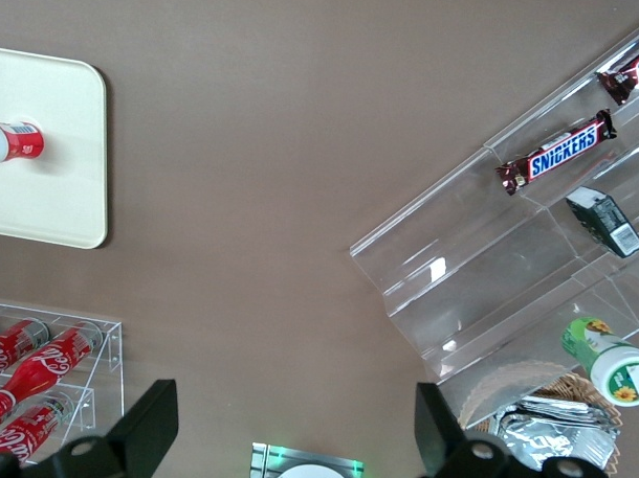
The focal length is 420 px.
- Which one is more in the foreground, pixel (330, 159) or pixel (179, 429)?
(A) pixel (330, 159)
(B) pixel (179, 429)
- (A)
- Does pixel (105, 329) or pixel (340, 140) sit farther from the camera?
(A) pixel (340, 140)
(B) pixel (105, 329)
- (B)
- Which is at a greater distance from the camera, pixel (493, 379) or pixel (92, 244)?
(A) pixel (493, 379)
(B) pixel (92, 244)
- (B)
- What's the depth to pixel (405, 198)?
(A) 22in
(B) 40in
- (A)
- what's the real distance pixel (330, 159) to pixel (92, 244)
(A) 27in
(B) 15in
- (B)
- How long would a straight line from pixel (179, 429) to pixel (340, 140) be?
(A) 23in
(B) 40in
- (A)
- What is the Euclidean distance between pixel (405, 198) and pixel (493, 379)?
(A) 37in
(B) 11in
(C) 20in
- (B)
